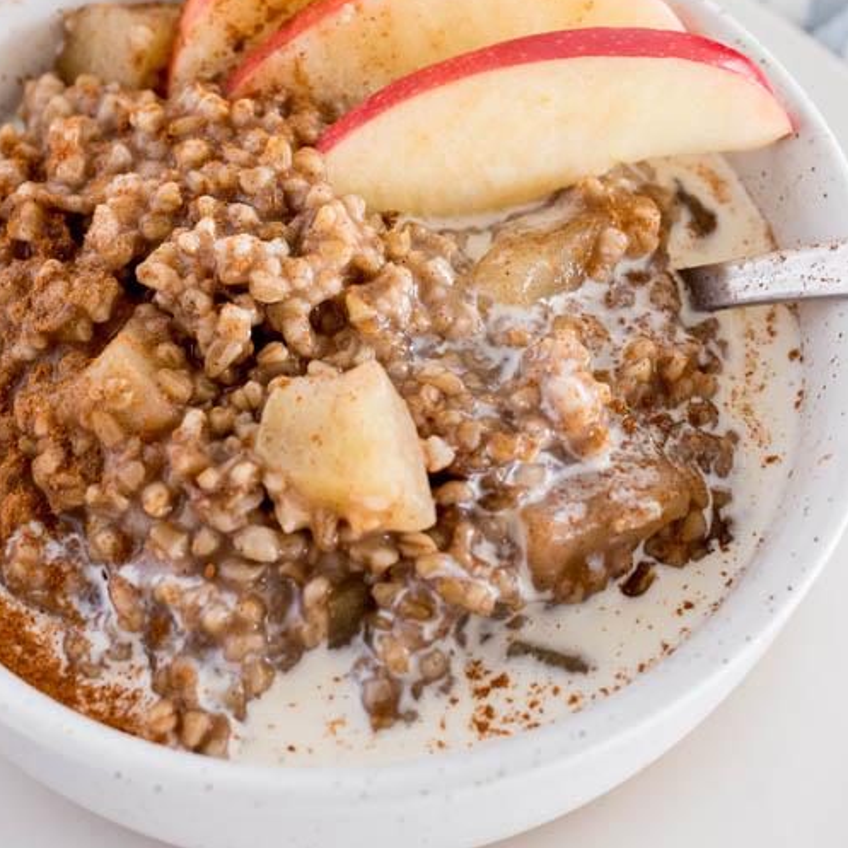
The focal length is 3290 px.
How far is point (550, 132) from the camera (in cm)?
43.6
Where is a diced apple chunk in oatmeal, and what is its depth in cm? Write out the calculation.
Pixel: (345, 453)
Edge pixels: (272, 391), (430, 524)
Size in the image = sqrt((430 - 272)^2 + (524 - 391)^2) = 207 px
Actual size ≈ 2.5 cm
Depth = focal length * actual size / size in the image = 3290 * 2.5 / 207 = 39.7 cm
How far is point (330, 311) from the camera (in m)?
0.417
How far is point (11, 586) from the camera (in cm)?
41.0
